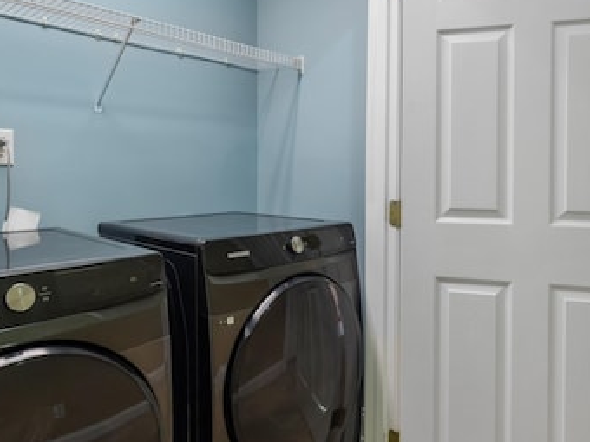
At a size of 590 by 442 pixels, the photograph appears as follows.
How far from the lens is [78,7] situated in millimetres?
1549

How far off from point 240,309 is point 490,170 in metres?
0.87

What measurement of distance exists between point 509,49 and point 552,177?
1.33ft

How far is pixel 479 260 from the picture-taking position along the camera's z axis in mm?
1636

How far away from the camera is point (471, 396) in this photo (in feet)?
5.52

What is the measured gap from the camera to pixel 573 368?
160 cm

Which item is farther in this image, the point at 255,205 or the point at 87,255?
the point at 255,205

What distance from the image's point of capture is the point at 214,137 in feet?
7.15

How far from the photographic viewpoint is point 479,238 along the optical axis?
5.35 ft

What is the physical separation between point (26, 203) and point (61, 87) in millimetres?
403

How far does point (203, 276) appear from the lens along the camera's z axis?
134 centimetres

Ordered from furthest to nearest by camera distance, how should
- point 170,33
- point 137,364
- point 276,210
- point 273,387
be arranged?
point 276,210 → point 170,33 → point 273,387 → point 137,364

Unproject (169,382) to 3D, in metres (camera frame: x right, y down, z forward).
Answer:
(-0.28, 0.35, 1.16)

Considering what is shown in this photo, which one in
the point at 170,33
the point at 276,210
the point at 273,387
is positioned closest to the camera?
the point at 273,387

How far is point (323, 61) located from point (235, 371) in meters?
1.32

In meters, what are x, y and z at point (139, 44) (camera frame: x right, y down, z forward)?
(-0.58, -0.67, 1.84)

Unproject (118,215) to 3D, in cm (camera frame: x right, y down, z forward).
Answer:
(-65, -2, 186)

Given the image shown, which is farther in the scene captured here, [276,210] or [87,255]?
[276,210]

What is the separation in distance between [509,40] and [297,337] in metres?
1.10

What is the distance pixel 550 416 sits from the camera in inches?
63.9

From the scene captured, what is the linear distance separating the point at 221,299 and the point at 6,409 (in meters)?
0.58

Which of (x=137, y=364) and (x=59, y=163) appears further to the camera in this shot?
(x=59, y=163)

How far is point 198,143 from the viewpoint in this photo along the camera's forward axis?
2.12 metres
